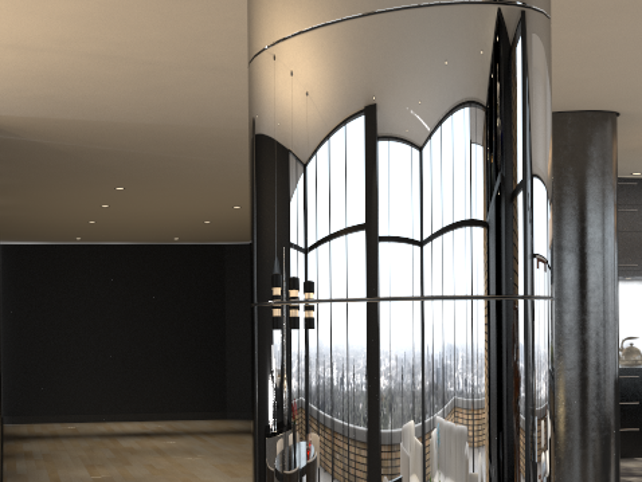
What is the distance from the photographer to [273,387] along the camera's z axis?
2.72 meters

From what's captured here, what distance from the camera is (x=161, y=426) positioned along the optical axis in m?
17.0

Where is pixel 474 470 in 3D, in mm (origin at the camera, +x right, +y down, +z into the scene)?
(308, 463, 2410)

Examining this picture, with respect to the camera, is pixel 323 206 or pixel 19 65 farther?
pixel 19 65

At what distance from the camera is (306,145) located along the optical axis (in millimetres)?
2635

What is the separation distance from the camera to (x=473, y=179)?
2.45 m

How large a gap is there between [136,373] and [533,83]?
15.9 meters

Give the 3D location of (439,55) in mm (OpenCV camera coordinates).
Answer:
(235, -370, 2471)

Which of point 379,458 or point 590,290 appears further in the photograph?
point 590,290

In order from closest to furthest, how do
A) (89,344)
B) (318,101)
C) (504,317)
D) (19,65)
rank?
(504,317), (318,101), (19,65), (89,344)

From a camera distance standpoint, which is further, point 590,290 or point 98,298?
point 98,298

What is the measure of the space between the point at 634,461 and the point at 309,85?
8.79m

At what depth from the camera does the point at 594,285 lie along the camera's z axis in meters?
7.52

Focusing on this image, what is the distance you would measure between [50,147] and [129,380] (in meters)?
9.92

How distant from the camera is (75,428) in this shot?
16520 millimetres

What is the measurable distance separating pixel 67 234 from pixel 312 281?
45.6 feet

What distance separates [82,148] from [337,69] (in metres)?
6.18

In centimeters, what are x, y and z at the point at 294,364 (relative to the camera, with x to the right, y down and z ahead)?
(-6, 28, 264)

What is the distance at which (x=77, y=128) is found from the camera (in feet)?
25.1

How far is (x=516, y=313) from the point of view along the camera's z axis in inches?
96.8

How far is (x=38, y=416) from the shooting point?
17436 mm

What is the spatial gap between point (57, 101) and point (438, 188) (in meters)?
4.68

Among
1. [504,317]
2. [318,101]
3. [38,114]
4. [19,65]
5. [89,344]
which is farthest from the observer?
[89,344]
